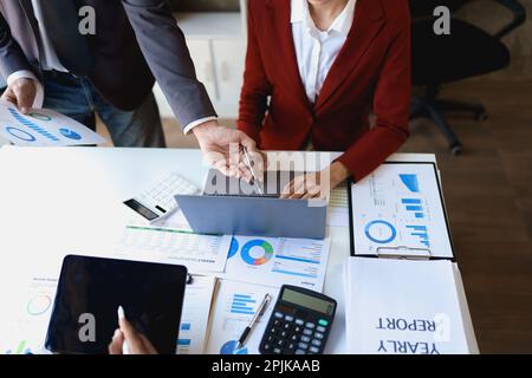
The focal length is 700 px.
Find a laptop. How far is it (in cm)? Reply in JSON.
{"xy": [253, 208], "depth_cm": 135.6}
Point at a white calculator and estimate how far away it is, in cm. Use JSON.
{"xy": [161, 197], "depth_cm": 155.1}
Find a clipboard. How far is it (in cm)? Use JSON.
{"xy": [401, 247], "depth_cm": 140.6}
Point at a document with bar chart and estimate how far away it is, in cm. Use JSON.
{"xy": [173, 247], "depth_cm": 145.6}
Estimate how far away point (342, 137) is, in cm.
182.3
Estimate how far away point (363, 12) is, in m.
1.558
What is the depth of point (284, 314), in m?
1.304
